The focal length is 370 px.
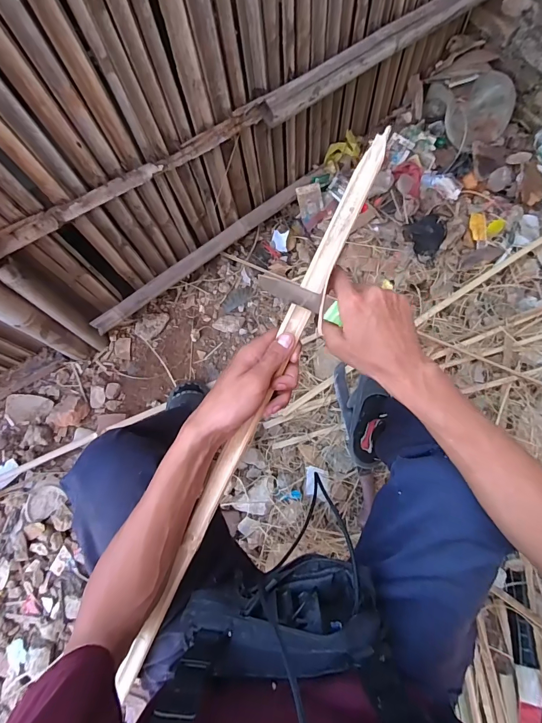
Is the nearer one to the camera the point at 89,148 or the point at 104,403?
the point at 89,148

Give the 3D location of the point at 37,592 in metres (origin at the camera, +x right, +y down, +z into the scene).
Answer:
(-0.610, 0.603, 0.967)

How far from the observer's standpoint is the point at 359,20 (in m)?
0.868

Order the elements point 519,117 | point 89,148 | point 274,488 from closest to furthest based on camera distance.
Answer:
point 89,148 → point 274,488 → point 519,117

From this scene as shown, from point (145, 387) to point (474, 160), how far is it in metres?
1.214

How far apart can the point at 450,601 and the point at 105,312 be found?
3.242ft

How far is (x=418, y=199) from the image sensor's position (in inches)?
44.38

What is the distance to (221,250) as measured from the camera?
44.27 inches

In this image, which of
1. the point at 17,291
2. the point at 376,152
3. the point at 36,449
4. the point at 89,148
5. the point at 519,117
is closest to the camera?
the point at 376,152

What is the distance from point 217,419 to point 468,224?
107.4cm

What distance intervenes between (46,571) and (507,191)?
170.3 cm

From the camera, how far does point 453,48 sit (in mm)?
1141

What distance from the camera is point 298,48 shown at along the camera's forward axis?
819mm

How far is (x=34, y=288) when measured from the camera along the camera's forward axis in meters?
0.845

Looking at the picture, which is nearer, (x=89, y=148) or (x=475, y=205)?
(x=89, y=148)

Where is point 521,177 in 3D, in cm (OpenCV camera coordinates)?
(74.1, -54.5, 109.2)

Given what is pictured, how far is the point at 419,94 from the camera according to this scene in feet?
3.708

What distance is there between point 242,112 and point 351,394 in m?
0.722

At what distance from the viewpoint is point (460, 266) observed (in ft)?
3.514

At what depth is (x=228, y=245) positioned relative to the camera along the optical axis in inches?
43.66

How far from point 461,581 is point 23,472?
1.127m

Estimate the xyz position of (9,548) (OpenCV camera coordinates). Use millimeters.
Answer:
(-708, 507, 1001)
